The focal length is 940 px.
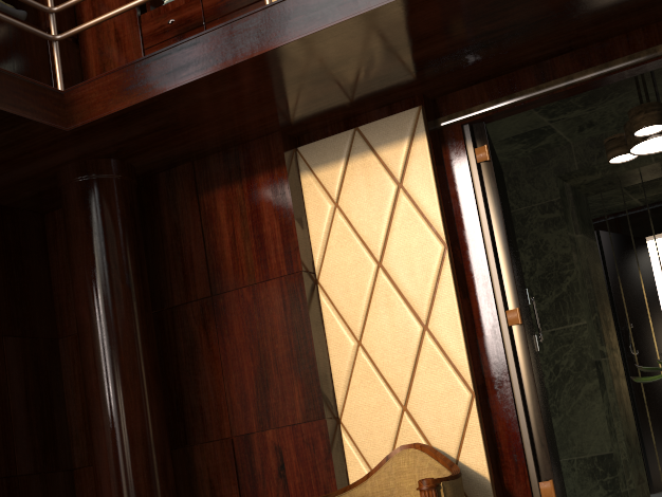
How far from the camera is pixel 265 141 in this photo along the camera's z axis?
4.02m

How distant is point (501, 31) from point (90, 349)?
80.1 inches

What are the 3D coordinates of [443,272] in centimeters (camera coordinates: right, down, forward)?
(44, 9, 365)

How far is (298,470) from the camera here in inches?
148

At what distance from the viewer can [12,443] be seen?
407 centimetres

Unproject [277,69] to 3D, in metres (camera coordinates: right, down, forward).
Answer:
(-0.19, -0.64, 3.41)

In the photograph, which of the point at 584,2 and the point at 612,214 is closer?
the point at 584,2

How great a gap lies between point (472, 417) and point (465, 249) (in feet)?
2.24

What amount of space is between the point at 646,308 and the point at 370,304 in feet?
6.73

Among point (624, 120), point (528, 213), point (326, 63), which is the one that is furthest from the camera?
point (528, 213)

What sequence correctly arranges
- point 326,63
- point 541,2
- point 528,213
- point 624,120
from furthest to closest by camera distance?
point 528,213 → point 624,120 → point 326,63 → point 541,2

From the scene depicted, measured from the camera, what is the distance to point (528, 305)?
4264 mm

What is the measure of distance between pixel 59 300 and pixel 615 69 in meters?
2.70

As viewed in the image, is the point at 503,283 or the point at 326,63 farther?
the point at 503,283

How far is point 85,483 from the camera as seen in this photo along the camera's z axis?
169 inches

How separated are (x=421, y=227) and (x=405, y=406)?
2.33 ft

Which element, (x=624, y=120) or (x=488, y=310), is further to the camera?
(x=624, y=120)

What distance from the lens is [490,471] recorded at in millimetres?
3469

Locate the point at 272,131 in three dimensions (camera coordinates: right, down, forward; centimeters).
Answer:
(-24, -49, 400)

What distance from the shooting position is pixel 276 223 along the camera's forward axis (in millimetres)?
3947

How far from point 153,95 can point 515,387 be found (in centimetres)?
174

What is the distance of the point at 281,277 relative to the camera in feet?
12.8

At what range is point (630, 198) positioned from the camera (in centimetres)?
521
